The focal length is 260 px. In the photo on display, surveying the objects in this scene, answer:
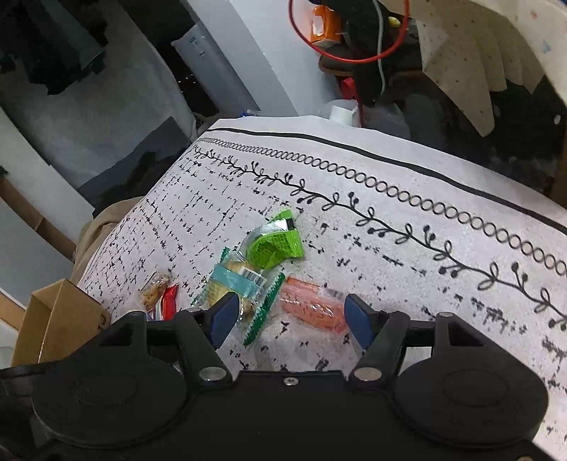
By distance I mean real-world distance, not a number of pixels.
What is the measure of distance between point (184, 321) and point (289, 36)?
0.857 meters

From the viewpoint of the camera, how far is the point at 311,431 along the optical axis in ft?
0.130

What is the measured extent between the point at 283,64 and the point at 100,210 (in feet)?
4.711

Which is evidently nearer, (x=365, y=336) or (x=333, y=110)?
(x=365, y=336)

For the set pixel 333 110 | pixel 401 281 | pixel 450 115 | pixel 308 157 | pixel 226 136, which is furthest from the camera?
pixel 333 110

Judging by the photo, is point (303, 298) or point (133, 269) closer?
point (303, 298)

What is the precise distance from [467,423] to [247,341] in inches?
6.49

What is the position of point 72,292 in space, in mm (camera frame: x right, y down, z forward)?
(-286, 78, 252)

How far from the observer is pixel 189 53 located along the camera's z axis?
110.2 centimetres

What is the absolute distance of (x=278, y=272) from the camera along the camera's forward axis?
0.210m

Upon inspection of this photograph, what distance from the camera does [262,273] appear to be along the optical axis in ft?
0.674

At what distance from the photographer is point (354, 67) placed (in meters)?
0.555

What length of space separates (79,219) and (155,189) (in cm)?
156.8

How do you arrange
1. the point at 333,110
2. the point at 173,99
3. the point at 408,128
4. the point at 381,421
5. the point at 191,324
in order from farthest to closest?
the point at 173,99 > the point at 333,110 > the point at 408,128 > the point at 191,324 > the point at 381,421

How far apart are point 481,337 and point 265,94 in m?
0.935

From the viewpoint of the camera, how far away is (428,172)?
0.193 meters

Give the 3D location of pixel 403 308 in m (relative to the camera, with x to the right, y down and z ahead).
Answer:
(0.072, 0.049, 0.153)

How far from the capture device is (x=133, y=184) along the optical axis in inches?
54.57

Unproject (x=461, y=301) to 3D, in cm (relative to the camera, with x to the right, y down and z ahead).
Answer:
(10.5, 4.2, 13.5)

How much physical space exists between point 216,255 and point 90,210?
1783mm

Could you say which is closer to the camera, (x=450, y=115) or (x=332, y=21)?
(x=450, y=115)

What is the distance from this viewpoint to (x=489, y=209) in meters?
0.151

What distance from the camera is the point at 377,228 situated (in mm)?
193
